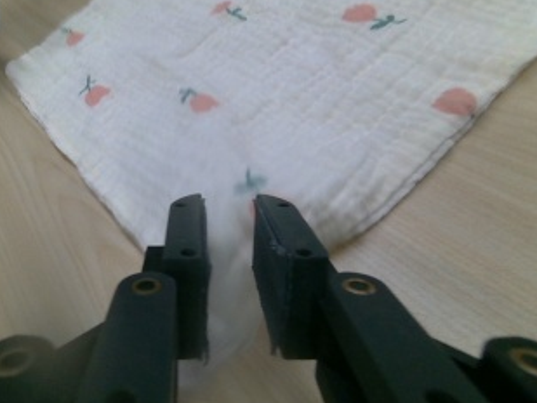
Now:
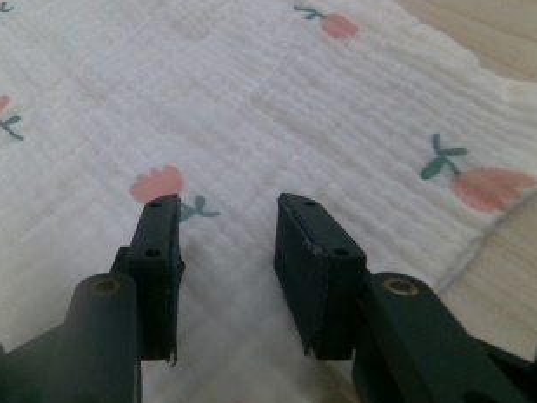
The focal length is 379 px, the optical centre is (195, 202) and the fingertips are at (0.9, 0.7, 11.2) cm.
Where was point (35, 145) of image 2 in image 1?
[255, 23]
